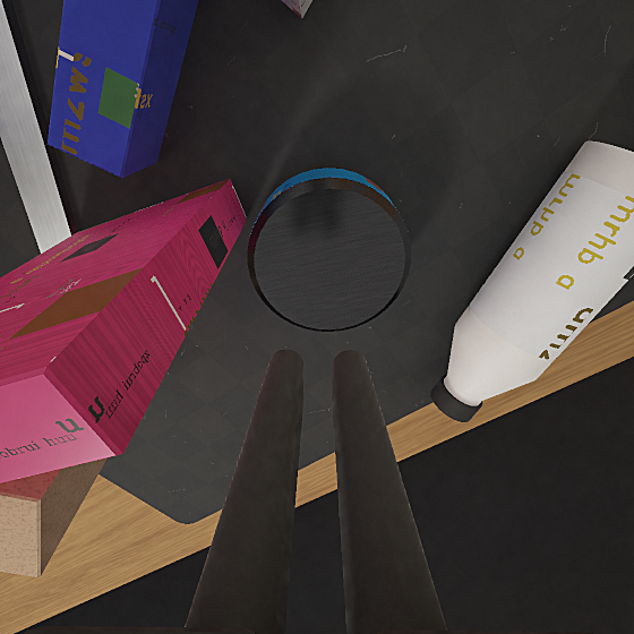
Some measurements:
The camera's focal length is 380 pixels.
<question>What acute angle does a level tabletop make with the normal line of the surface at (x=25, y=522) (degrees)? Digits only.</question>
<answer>90</answer>
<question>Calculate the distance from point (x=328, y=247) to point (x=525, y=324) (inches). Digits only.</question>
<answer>4</answer>
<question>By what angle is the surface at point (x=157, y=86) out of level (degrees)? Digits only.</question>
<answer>90</answer>
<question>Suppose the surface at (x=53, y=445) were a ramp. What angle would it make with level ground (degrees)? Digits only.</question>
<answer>0</answer>
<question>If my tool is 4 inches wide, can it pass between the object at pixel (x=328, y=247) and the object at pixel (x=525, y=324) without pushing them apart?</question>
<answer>no</answer>
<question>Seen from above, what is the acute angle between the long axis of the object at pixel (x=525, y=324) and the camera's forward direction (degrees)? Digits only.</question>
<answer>23</answer>
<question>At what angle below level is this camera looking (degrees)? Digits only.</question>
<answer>59</answer>
